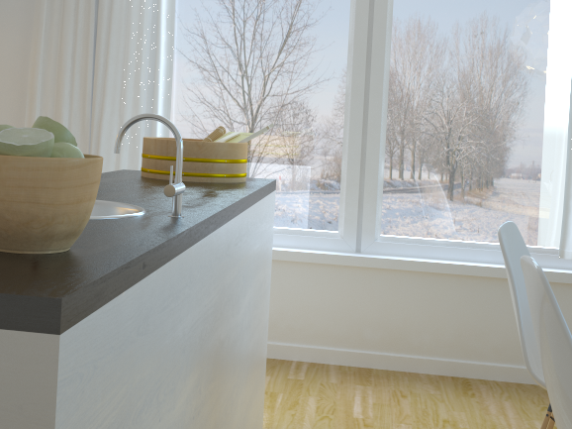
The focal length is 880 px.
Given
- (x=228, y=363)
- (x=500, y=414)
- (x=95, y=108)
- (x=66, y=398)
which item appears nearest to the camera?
(x=66, y=398)

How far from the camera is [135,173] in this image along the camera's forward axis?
3168 mm

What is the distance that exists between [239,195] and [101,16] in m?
2.16

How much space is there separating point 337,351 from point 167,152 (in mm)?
1837

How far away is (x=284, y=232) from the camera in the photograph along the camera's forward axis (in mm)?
4476

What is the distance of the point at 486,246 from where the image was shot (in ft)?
14.4

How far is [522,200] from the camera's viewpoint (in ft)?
14.3

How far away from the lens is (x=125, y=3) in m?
4.28

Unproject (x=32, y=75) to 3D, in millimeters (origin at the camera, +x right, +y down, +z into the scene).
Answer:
(-1301, -706, 4365)

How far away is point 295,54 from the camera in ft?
14.4

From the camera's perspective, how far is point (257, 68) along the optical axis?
14.5 feet

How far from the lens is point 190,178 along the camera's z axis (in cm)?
293

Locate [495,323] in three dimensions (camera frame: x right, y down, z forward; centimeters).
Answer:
(99, 51, 435)

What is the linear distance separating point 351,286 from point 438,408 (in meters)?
0.77

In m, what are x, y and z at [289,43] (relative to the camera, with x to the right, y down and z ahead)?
(0.02, -0.87, 4.40)

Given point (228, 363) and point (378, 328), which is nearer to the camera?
point (228, 363)

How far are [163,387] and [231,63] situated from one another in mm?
3081

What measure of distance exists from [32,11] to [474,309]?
2676 mm

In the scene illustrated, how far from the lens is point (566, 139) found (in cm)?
433

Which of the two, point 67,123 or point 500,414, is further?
point 67,123

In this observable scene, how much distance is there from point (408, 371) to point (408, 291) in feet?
1.25

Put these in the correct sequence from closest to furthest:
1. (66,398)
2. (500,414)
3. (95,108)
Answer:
(66,398) → (500,414) → (95,108)

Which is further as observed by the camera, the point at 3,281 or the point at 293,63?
the point at 293,63
